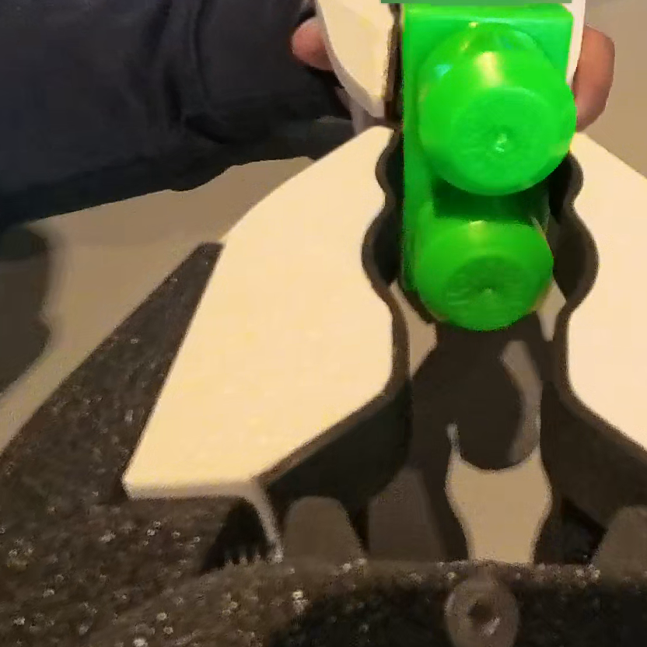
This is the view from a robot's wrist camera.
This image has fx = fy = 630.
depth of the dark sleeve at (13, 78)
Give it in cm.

34.8 cm

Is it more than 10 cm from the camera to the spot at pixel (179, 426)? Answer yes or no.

no

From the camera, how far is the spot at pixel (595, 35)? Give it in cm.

19.6 cm

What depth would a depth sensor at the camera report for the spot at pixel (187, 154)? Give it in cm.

35.7 cm

